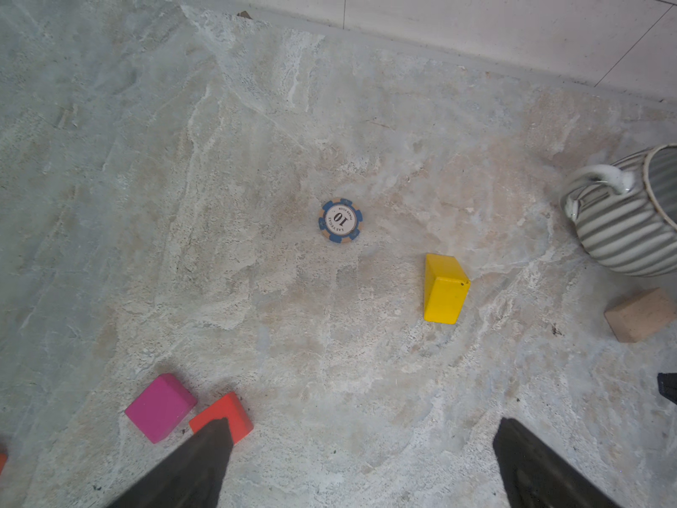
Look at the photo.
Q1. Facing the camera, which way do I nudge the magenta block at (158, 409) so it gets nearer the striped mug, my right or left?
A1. left

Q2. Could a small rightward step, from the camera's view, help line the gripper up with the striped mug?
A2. yes

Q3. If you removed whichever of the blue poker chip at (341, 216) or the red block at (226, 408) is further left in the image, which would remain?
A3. the blue poker chip

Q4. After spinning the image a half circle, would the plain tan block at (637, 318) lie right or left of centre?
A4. left

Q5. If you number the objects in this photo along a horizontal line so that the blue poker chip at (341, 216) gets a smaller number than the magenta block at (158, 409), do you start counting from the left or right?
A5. right

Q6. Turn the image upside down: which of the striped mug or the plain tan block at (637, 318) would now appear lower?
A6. the striped mug

